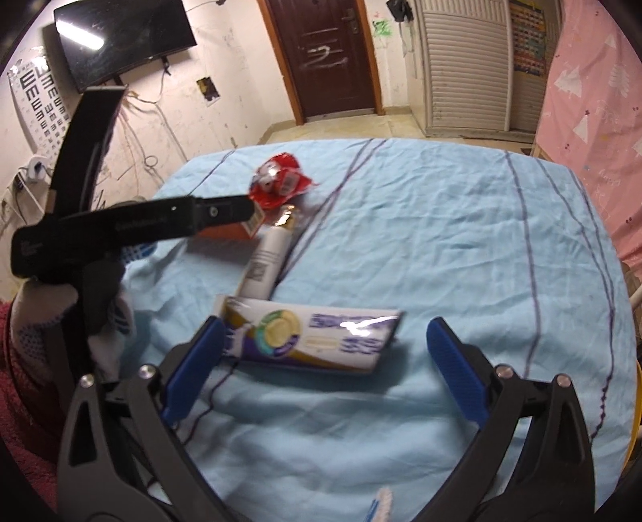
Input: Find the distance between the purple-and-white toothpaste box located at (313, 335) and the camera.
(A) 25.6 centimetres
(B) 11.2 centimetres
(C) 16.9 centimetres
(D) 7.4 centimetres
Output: (B)
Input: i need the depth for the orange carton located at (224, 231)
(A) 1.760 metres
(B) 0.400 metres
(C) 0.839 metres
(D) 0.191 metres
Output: (D)
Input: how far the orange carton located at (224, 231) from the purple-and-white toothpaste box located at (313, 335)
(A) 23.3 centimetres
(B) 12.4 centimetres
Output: (B)
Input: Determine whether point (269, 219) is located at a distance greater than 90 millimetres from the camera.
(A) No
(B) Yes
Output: (B)
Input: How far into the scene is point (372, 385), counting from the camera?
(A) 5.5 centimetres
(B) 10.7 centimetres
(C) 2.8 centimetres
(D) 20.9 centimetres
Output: (B)
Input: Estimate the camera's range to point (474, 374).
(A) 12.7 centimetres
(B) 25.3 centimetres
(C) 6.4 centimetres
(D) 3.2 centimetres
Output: (C)
